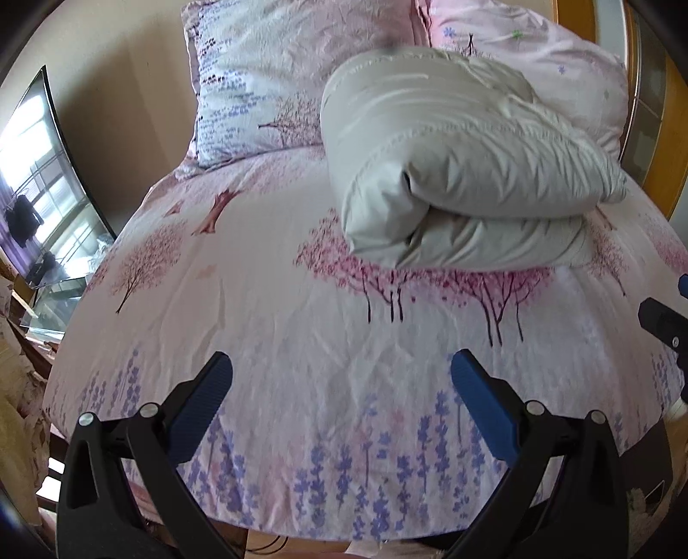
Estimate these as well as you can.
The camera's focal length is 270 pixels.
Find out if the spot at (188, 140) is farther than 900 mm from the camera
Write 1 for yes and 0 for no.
0
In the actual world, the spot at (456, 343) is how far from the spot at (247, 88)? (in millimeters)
472 mm
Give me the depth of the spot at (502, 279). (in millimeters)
195 mm
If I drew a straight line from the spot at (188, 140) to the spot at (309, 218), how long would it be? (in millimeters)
512 mm
